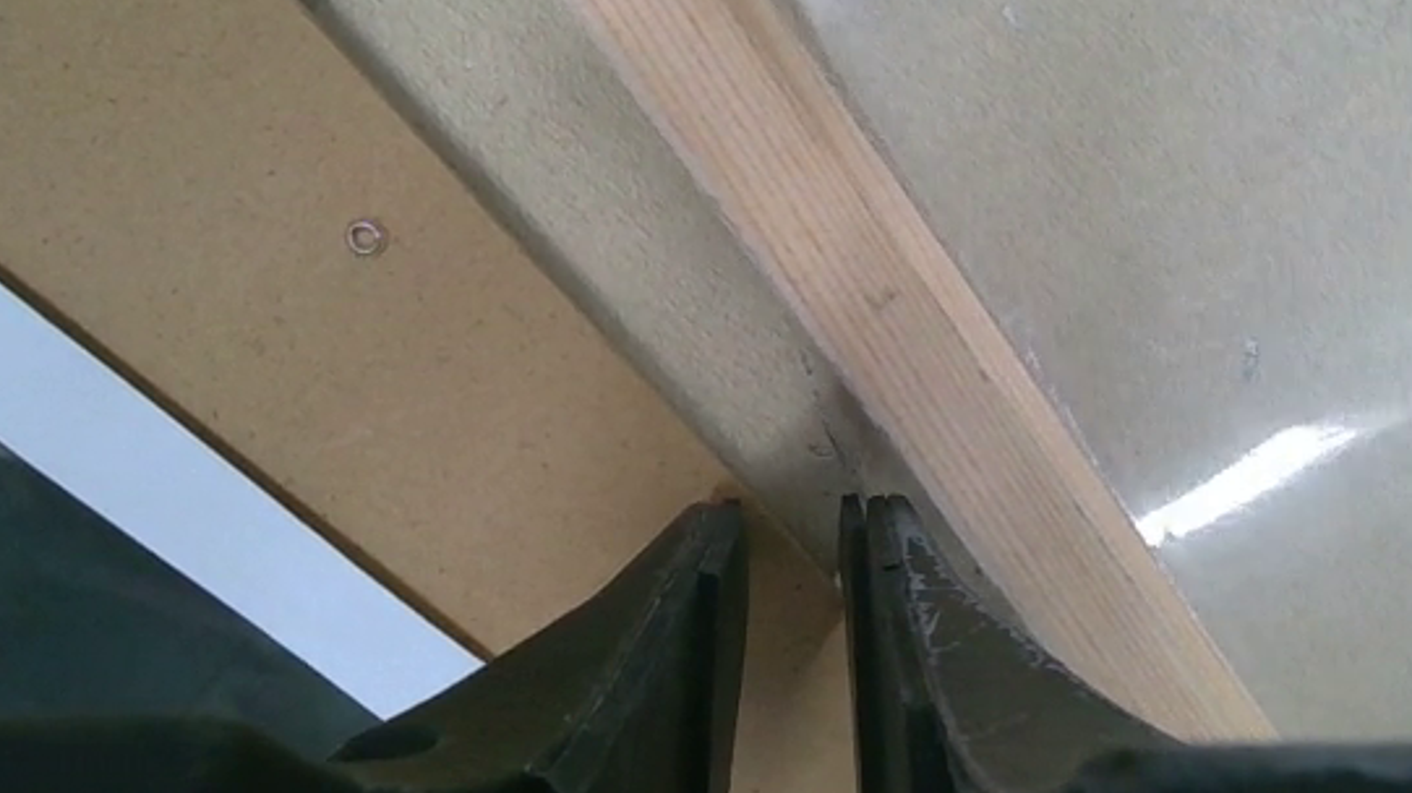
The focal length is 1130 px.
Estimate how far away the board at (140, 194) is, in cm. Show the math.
Actual span ≈ 4.9 cm
Opposite edges: (33, 298), (314, 26)
Span in pixels = √((314 − 33)² + (298 − 26)²) = 391 px
Depth = focal length × actual span / span in pixels = 1130 × 4.9 / 391 = 14.2 cm
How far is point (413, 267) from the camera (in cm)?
14.1
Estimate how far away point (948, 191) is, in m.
0.150
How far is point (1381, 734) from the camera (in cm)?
17.4
